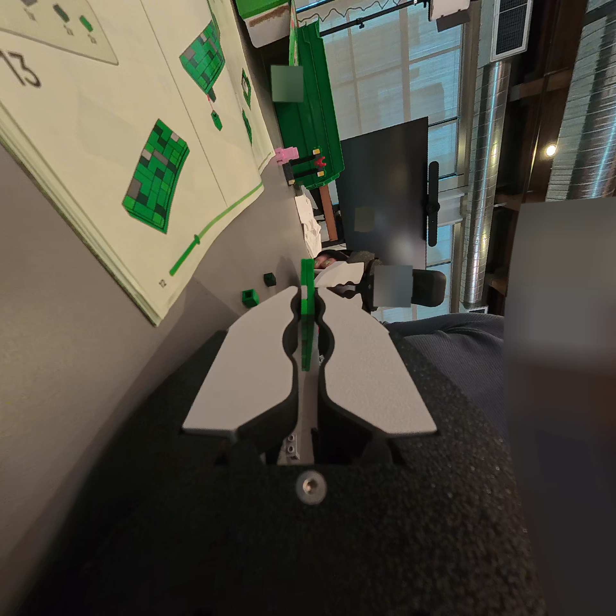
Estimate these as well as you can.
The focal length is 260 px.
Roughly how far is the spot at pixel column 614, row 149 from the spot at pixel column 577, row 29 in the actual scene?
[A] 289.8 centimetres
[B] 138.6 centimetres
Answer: [B]
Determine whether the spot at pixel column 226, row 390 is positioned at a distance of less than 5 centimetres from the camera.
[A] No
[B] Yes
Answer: [A]
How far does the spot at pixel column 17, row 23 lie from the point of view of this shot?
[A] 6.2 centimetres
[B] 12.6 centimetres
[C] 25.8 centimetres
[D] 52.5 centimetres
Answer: [A]
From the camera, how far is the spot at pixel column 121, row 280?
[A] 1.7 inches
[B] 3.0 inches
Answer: [B]
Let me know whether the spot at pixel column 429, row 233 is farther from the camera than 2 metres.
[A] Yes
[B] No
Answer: [A]
